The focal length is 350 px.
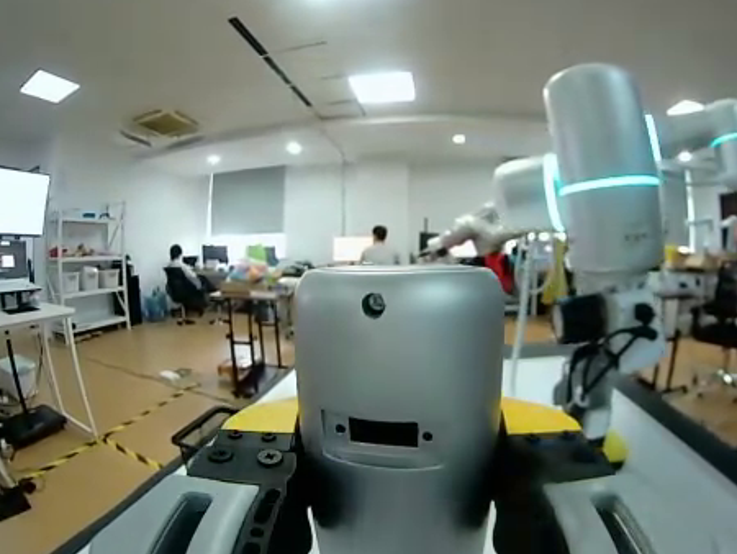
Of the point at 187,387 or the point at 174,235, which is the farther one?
the point at 174,235

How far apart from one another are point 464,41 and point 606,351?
9.192ft

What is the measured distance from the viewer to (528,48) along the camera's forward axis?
216.8cm

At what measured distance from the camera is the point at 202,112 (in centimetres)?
335.1

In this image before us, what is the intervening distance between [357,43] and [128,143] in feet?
11.849

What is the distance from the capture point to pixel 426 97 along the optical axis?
3.340 metres

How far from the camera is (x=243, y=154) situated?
15.466 ft

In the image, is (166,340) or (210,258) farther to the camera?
(210,258)

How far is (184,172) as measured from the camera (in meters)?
5.100

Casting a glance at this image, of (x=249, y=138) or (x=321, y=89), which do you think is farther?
(x=249, y=138)

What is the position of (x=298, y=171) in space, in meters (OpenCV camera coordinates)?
(-1.073, -1.569, 4.997)

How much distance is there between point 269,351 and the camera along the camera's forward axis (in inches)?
125.63

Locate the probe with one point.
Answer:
[400, 340]

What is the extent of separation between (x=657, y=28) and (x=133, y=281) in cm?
650.8

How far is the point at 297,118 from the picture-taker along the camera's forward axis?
3.916 meters

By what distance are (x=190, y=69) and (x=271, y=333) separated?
282.0 centimetres

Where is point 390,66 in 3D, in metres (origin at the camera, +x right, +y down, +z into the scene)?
(0.156, -1.878, 2.696)

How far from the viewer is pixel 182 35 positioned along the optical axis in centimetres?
184.6
